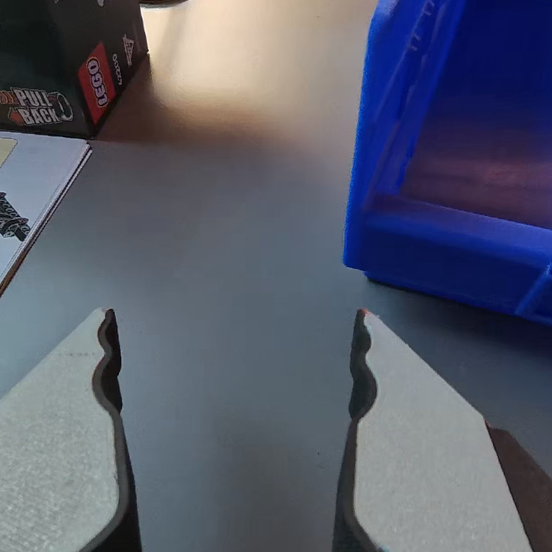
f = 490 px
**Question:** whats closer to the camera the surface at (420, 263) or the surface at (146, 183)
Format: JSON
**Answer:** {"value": "surface at (420, 263)"}

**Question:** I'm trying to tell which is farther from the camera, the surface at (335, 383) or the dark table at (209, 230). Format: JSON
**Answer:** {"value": "dark table at (209, 230)"}

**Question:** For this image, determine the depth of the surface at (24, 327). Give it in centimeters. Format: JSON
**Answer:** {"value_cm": 20.1}

